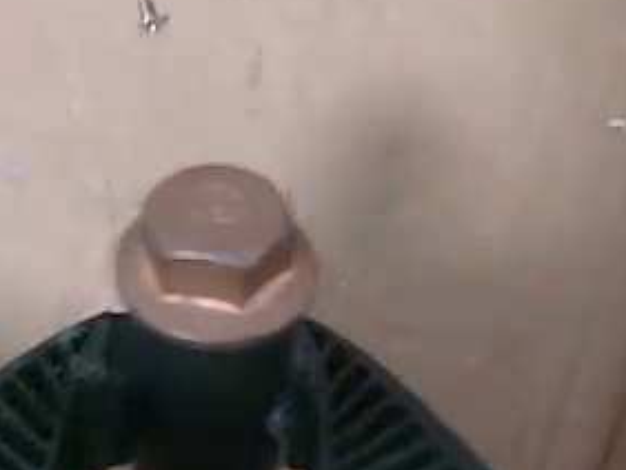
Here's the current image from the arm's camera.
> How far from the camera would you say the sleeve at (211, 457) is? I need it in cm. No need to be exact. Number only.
12
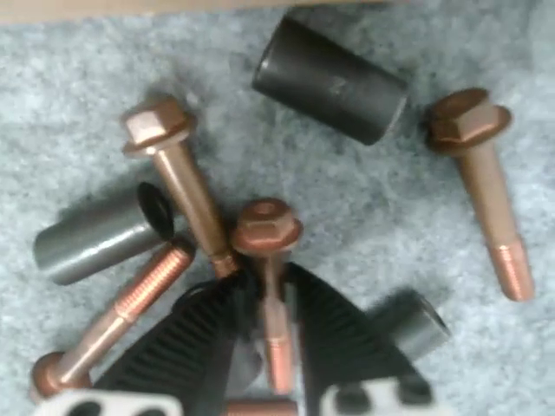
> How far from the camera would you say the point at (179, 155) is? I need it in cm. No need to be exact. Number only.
10
